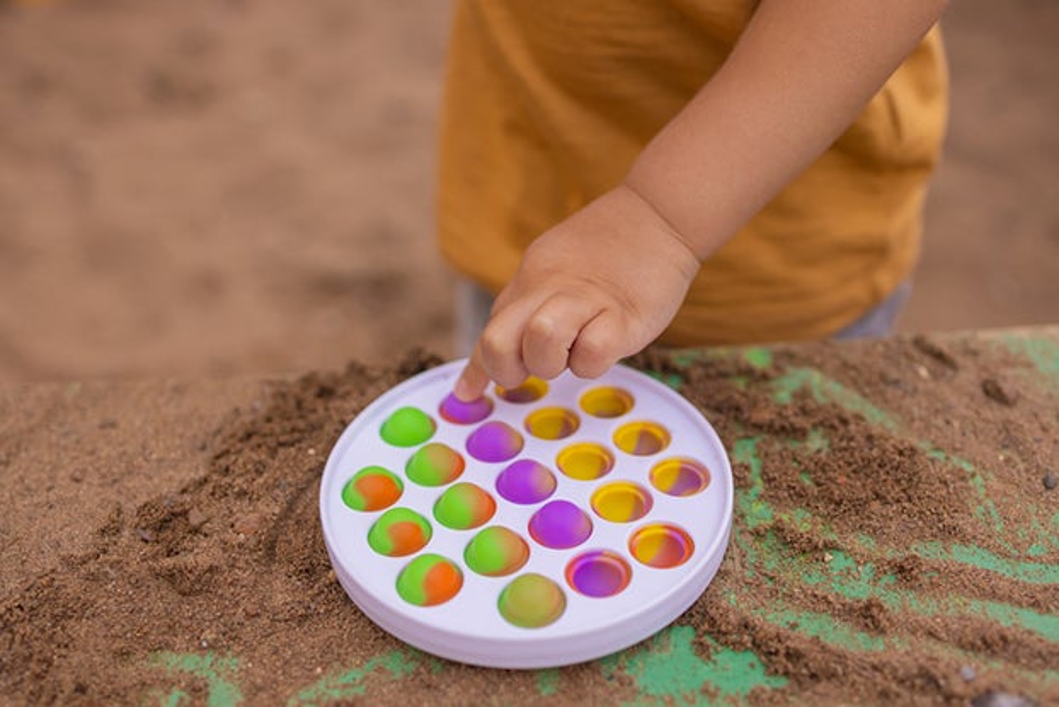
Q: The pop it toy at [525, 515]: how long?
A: approximately 126 millimetres
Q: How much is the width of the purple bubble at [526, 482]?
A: approximately 18 millimetres
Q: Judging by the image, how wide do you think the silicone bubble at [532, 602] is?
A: approximately 20 millimetres
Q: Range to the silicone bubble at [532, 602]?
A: approximately 475 millimetres
